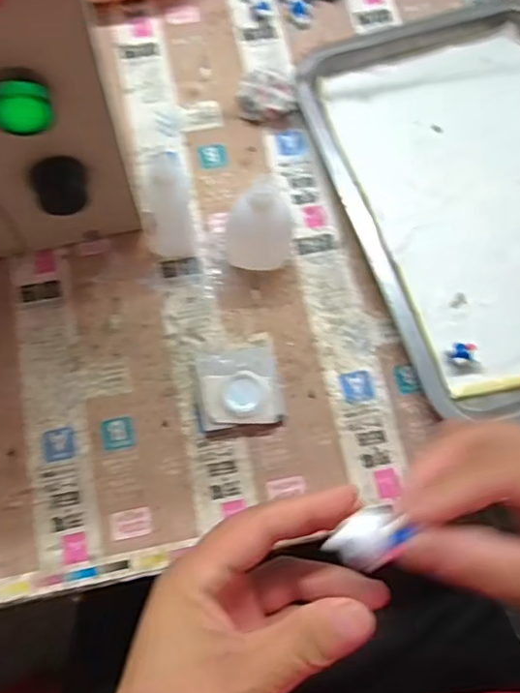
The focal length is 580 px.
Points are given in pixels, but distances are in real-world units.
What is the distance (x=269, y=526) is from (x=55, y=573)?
16.1 centimetres

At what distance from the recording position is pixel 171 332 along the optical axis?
1.254 feet

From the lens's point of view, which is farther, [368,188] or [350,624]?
[368,188]

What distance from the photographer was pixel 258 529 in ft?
0.81

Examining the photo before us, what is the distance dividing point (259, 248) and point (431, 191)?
0.15 m

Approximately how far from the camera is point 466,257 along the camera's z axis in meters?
0.41

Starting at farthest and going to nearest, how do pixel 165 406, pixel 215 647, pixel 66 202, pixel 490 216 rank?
pixel 490 216
pixel 165 406
pixel 66 202
pixel 215 647

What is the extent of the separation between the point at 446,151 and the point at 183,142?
0.20 meters

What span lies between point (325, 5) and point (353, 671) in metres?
0.53

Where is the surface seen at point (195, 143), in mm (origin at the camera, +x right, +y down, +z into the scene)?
(-49, -150, 431)

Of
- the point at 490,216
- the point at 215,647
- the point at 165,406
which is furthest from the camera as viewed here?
the point at 490,216

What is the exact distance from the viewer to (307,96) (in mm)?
429

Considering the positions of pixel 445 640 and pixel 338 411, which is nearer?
pixel 338 411

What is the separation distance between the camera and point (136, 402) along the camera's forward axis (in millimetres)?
367

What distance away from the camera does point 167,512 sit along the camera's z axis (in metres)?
0.35

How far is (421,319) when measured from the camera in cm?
39.5

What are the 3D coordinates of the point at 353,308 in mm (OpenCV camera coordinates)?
(63, -26, 397)

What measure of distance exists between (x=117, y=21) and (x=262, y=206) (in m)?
0.24

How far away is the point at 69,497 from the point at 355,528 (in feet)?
0.61

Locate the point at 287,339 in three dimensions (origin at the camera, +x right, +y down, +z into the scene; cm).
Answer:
(1.7, -0.5, 38.8)

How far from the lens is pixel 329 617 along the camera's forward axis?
0.723 feet

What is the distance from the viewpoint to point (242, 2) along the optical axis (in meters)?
0.47

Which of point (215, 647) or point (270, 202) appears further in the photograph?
point (270, 202)
